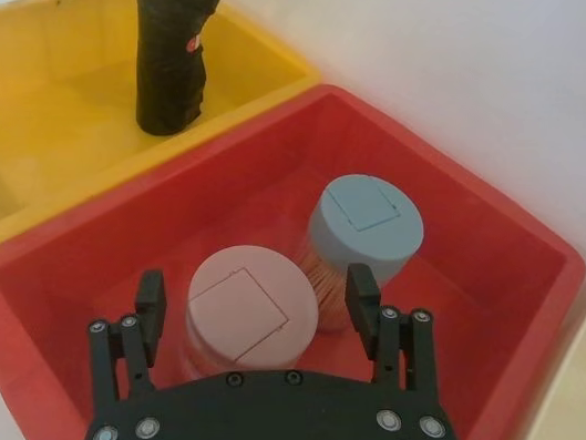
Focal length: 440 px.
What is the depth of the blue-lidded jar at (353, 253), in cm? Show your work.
Physical span ~ 4.6 cm
Edges: (311, 214), (385, 283)
Span in the image = sqrt((385 - 311)**2 + (283 - 214)**2) = 101 px
Depth = focal length * physical span / span in the image = 440 * 4.6 / 101 = 20.0 cm
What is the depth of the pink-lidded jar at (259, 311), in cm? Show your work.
Physical span ~ 4.8 cm
Edges: (197, 269), (308, 344)
Span in the image = sqrt((308 - 197)**2 + (344 - 269)**2) = 134 px
Depth = focal length * physical span / span in the image = 440 * 4.8 / 134 = 15.8 cm
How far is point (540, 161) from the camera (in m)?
0.260
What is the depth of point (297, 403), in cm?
10.4
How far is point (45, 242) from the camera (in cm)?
18.0
